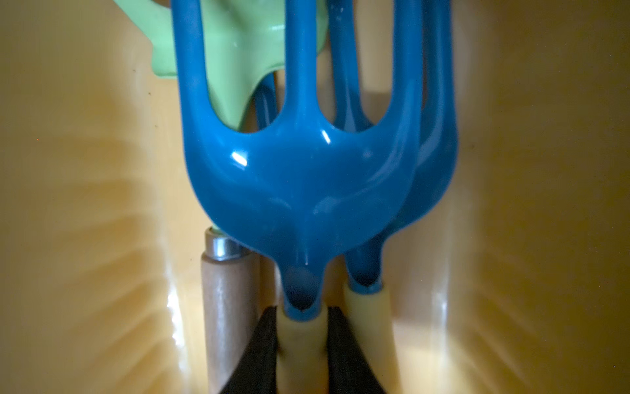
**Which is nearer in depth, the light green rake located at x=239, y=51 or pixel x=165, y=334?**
light green rake located at x=239, y=51

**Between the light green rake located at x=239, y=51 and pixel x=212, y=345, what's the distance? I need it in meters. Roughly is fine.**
0.11

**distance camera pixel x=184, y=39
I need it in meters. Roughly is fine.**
0.08

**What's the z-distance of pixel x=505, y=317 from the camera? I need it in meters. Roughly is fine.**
0.08

